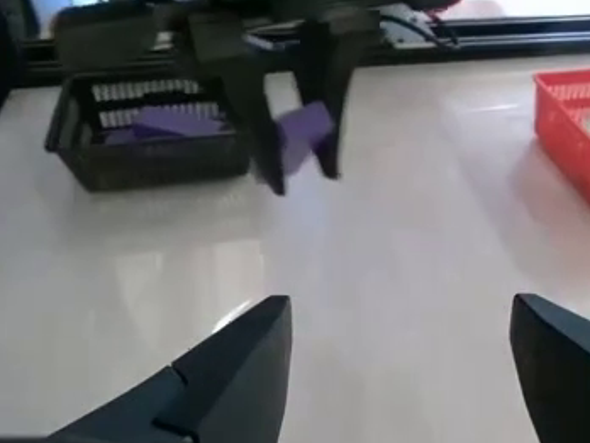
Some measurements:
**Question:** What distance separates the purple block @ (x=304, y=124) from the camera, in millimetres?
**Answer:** 254 millimeters.

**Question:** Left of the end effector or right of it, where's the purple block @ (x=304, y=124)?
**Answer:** Left.

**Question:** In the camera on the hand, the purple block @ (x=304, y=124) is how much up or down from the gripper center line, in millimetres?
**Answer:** 11 millimeters up.

